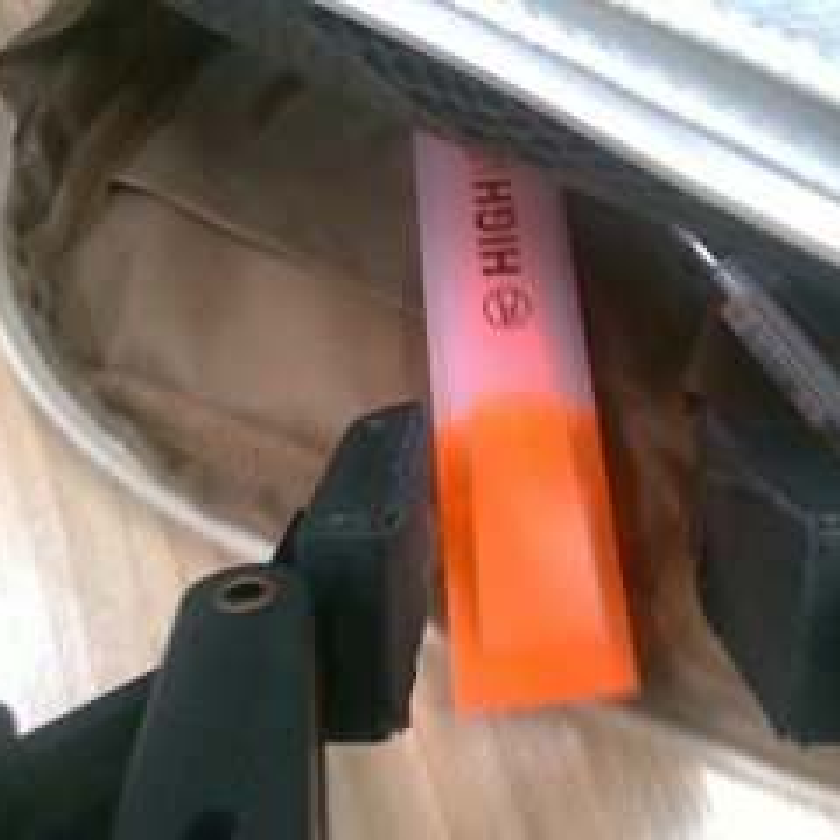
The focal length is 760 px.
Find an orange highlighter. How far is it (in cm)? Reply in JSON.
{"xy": [537, 589], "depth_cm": 8.5}
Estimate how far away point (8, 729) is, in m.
0.058
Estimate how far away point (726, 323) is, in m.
0.131
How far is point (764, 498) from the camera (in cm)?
7.7
